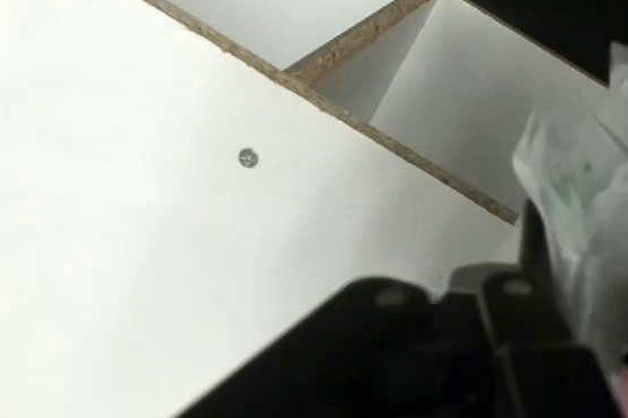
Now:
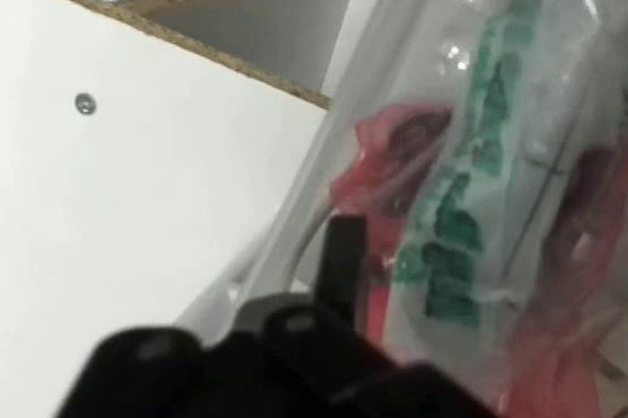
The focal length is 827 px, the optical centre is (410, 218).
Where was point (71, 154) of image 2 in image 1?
[222, 197]
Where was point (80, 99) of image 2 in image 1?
[244, 153]
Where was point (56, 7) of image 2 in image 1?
[239, 72]
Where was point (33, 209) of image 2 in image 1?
[174, 237]
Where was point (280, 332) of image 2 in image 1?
on the gripper
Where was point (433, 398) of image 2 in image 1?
on the gripper
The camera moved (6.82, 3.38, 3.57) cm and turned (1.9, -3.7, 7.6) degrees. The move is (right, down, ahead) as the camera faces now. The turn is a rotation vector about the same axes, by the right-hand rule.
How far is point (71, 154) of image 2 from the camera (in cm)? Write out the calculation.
Same point in image 1: (222, 197)
Lens distortion: small
With the camera's turn undone = (222, 197) rotated by (-1.9, 3.7, -7.6) degrees = (278, 246)
Shift in x = 278 - 71 = 207 px
Pixels from centre = 278 - 410 = -132 px
Depth = (focal length × move right - pixels from centre × move ahead) / shift = (827 × 6.82 - (-132) × 3.57) / 207 = (5640.14 - (-471.24)) / 207 = 6111.38 / 207 = 29.5 cm
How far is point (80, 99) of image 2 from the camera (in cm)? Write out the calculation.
Same point in image 1: (244, 153)
Lens distortion: small
With the camera's turn undone = (244, 153) rotated by (-1.9, 3.7, -7.6) degrees = (294, 200)
Shift in x = 294 - 80 = 214 px
Pixels from centre = 294 - 410 = -116 px
Depth = (focal length × move right - pixels from centre × move ahead) / shift = (827 × 6.82 - (-116) × 3.57) / 214 = (5640.14 - (-414.12)) / 214 = 6054.26 / 214 = 28.3 cm
